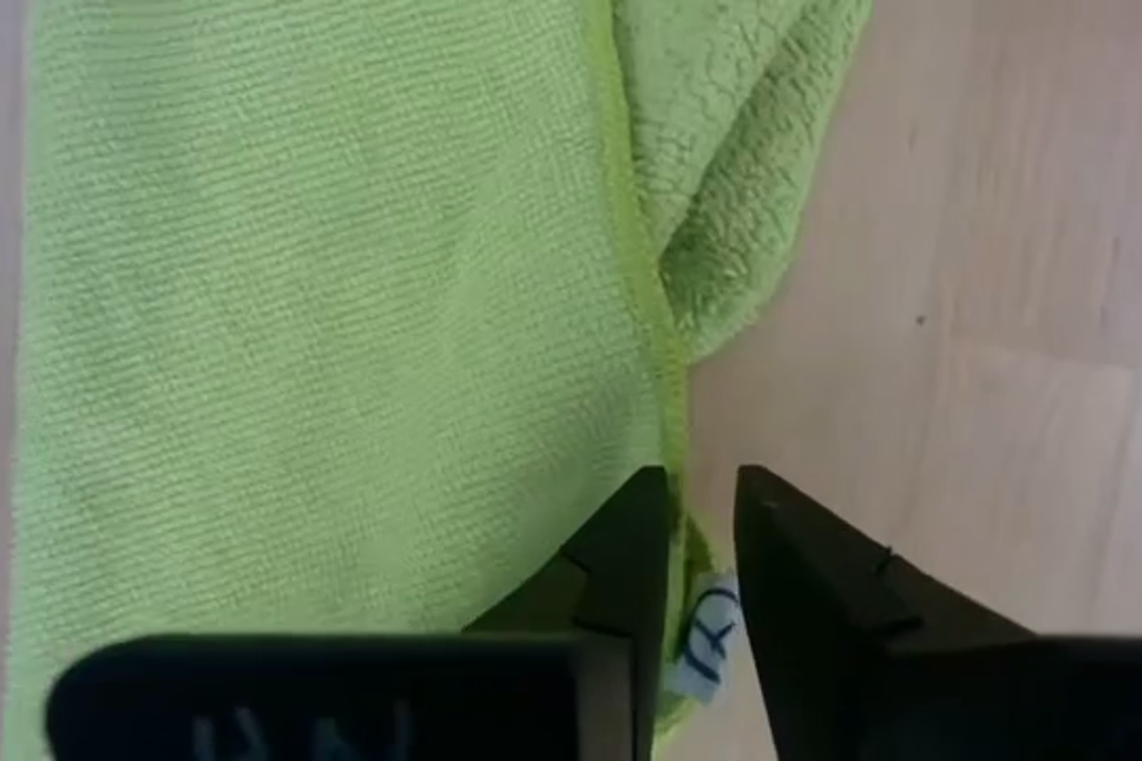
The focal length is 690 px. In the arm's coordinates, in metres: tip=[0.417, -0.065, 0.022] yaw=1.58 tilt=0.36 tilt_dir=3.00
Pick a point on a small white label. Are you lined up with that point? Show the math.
Small white label: at (709, 626)
Where the gripper would land: (680, 485)
Error right in the image ~ 0.004 m
Error up in the image ~ -0.024 m
Image right, in the arm's axes = (cos(yaw), sin(yaw)) = (cos(1.58), sin(1.58)) = (-0.009, 1.000)
Image up, in the arm's axes = (-sin(yaw), cos(yaw)) = (-1.000, -0.009)
Move = error right * image right + error up * image up = 0.004 * (-0.009, 1.000) + (-0.024) * (-1.000, -0.009) = (0.024, 0.004) m
Goal = tip + move = (0.417, -0.065) + (0.024, 0.004) = (0.441, -0.061) m
Distance to move = sqrt(0.024**2 + 0.004**2) = 0.024 m
Lined up (within 0.02 m)? 0.024 >= 0.02, so no
